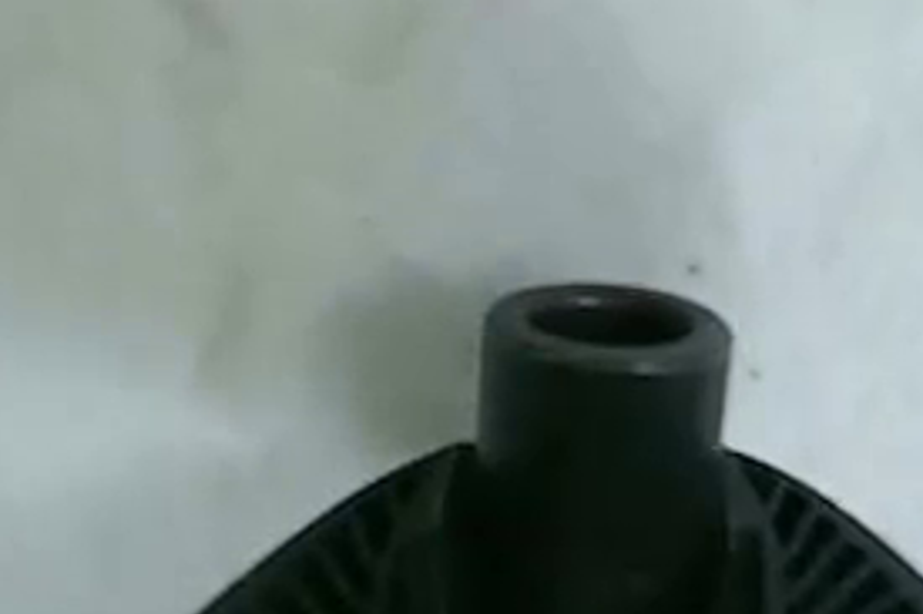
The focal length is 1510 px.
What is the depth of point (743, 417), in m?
0.13
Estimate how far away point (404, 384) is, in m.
0.13
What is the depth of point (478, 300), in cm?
12.9
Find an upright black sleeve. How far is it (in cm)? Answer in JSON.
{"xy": [595, 521], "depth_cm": 11.0}
